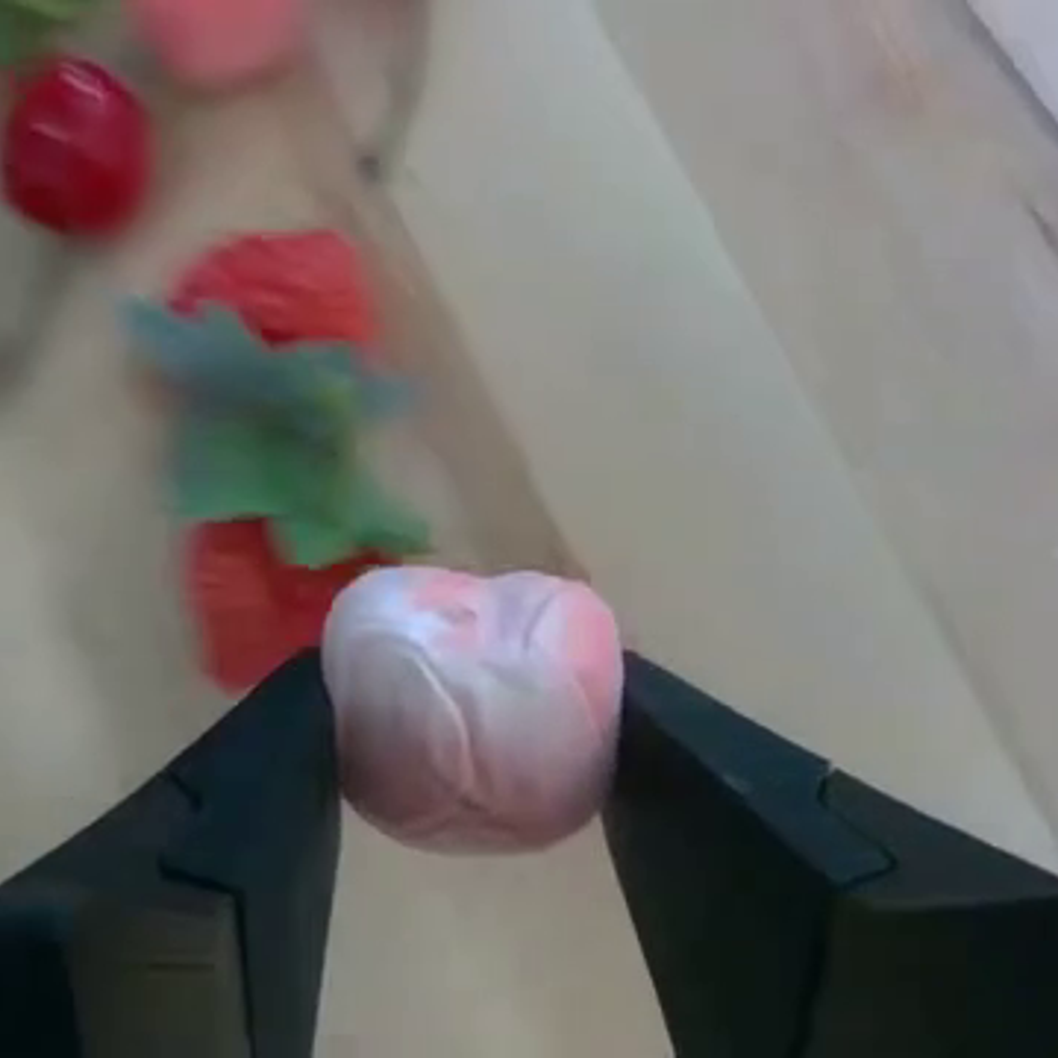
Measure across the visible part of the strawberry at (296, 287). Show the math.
Physical size ≈ 2.7 cm
Opposite edges: (178, 283), (369, 290)
Apparent size = √((369 - 178)² + (290 - 283)²) = 191 px
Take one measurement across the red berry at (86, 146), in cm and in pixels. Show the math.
Physical size ≈ 2.3 cm
Opposite edges: (1, 146), (151, 146)
Apparent size = 151 - 1 = 150 px
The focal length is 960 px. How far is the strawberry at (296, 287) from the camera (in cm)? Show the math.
Distance = focal length · physical size / apparent size = 960 · 2.7 / 191 = 13.6 cm
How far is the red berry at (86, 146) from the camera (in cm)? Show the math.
Distance = focal length · physical size / apparent size = 960 · 2.3 / 150 = 14.7 cm
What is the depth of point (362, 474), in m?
0.132
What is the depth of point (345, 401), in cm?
13.2
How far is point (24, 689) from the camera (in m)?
0.157
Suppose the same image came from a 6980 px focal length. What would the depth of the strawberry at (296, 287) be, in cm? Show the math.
Distance = focal length · physical size / apparent size = 6980 · 2.7 / 191 = 98.7 cm
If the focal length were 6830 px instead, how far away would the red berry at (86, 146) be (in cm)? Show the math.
Distance = focal length · physical size / apparent size = 6830 · 2.3 / 150 = 104.7 cm
